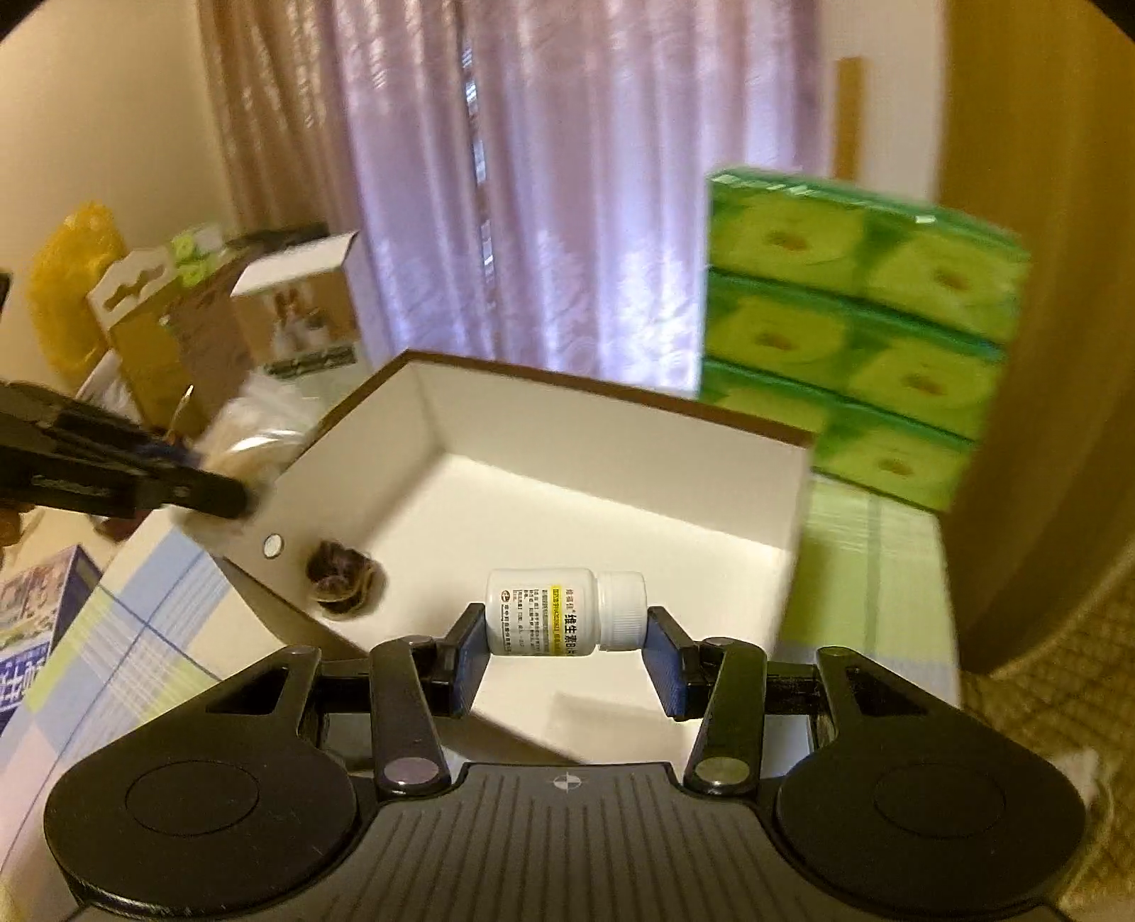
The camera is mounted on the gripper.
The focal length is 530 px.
| the small white pill bottle width | 23 mm |
| the small white pill bottle depth estimate | 134 mm |
